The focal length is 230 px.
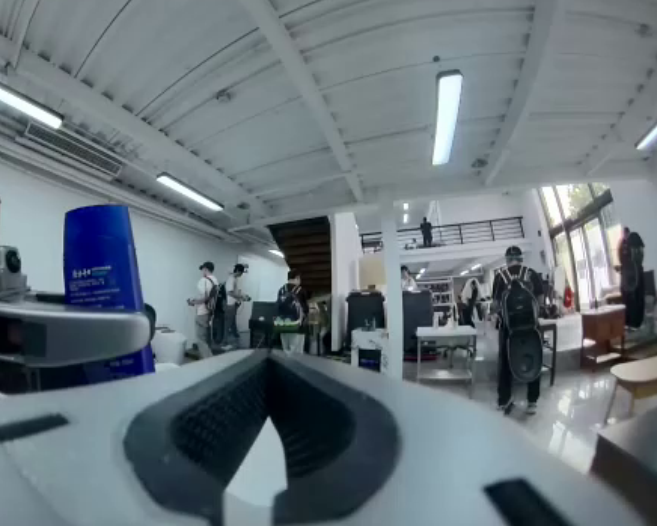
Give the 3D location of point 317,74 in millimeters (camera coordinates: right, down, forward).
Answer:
(-17, -1460, 1457)

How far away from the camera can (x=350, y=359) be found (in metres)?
3.238

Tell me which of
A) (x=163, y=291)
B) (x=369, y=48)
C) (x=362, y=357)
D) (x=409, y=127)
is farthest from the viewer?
(x=163, y=291)

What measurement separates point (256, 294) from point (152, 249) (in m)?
3.058

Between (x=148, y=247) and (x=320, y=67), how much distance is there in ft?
11.708

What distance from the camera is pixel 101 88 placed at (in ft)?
3.243

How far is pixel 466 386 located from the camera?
2.688m

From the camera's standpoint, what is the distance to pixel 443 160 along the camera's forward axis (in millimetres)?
2197

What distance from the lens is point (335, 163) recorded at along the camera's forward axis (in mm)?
2757

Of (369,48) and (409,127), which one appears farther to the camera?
(409,127)

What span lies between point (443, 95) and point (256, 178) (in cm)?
244.2

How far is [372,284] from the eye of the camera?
502.8cm

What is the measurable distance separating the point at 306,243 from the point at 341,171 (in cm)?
208.5

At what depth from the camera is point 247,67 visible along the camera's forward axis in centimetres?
128.5

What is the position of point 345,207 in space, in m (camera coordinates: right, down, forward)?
(0.290, -0.878, 3.598)

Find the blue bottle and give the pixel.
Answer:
[104, 276]

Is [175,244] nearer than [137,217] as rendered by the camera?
No

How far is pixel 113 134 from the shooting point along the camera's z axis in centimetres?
154.4
